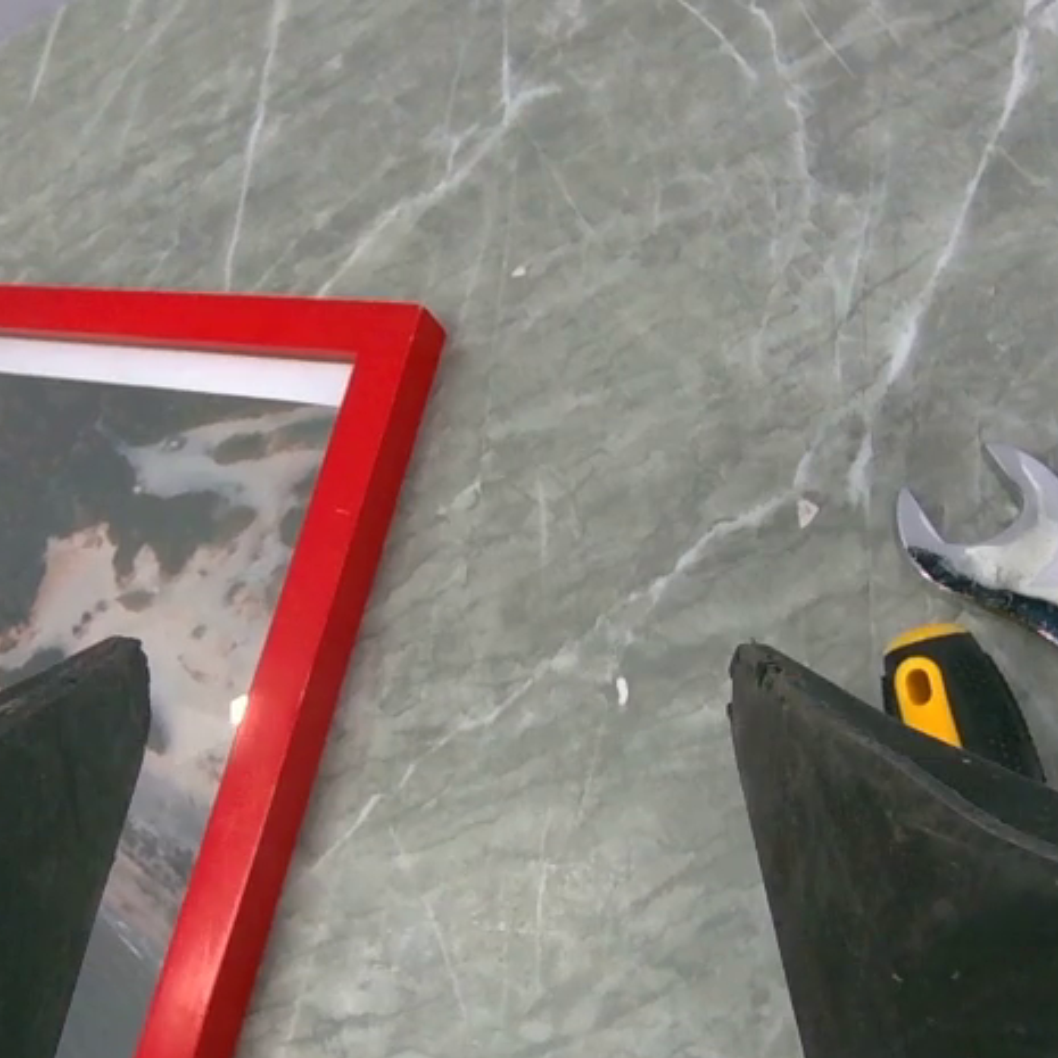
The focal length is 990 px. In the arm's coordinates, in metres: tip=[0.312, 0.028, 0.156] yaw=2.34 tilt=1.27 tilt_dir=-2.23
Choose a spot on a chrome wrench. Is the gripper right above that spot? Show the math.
Chrome wrench: at (1027, 574)
Where the gripper would land: (664, 784)
Gap right in the image ~ 0.098 m
Gap up in the image ~ 0.047 m
Image right, in the arm's axes = (cos(yaw), sin(yaw)) = (cos(2.34), sin(2.34)) = (-0.696, 0.718)
Image up, in the arm's axes = (-sin(yaw), cos(yaw)) = (-0.718, -0.696)
Move = gap right * image right + gap up * image up = 0.098 * (-0.696, 0.718) + 0.047 * (-0.718, -0.696) = (-0.102, 0.038) m
Goal = tip + move = (0.312, 0.028) + (-0.102, 0.038) = (0.210, 0.066) m
Distance to move = sqrt((-0.102)**2 + 0.038**2) = 0.109 m
Lined up (within 0.02 m)? 0.109 >= 0.02, so no
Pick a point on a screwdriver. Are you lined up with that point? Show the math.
Screwdriver: at (947, 695)
Where the gripper would land: (664, 784)
Gap right in the image ~ 0.074 m
Gap up in the image ~ 0.013 m
Image right, in the arm's axes = (cos(yaw), sin(yaw)) = (cos(2.34), sin(2.34)) = (-0.696, 0.718)
Image up, in the arm's axes = (-sin(yaw), cos(yaw)) = (-0.718, -0.696)
Move = gap right * image right + gap up * image up = 0.074 * (-0.696, 0.718) + 0.013 * (-0.718, -0.696) = (-0.061, 0.044) m
Goal = tip + move = (0.312, 0.028) + (-0.061, 0.044) = (0.251, 0.072) m
Distance to move = sqrt((-0.061)**2 + 0.044**2) = 0.075 m
Lined up (within 0.02 m)? 0.075 >= 0.02, so no
